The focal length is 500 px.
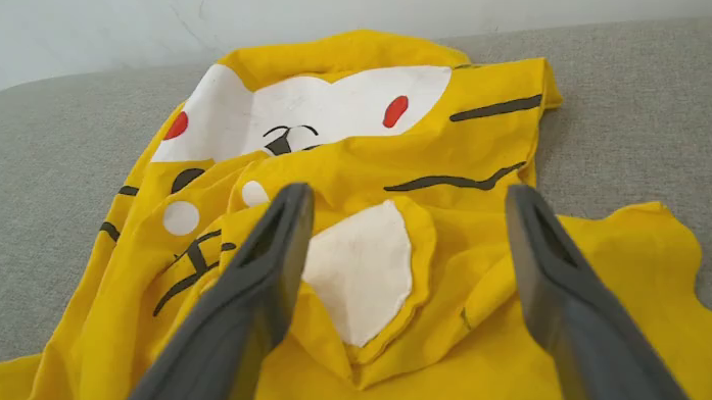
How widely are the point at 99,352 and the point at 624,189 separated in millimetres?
240

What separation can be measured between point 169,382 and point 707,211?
0.734 ft

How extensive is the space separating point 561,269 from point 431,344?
120 mm

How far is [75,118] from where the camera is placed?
0.475m

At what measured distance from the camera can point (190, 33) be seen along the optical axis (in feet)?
2.121

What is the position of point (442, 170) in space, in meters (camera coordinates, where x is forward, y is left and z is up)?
(0.245, -0.042, 0.014)

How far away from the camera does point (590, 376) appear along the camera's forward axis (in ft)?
0.242

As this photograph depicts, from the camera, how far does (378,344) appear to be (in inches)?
8.02

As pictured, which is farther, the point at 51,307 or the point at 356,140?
the point at 51,307

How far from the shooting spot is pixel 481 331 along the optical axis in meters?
0.198

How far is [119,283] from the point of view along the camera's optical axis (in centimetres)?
24.9

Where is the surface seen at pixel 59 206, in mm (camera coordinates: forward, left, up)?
(367, 201, -3)

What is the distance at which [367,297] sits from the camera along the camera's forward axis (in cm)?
21.6

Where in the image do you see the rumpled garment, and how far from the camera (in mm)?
[423,382], 198 mm

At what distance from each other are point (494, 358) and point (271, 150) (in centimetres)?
19.4

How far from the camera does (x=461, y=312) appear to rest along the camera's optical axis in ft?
0.629

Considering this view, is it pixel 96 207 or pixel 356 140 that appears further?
pixel 96 207
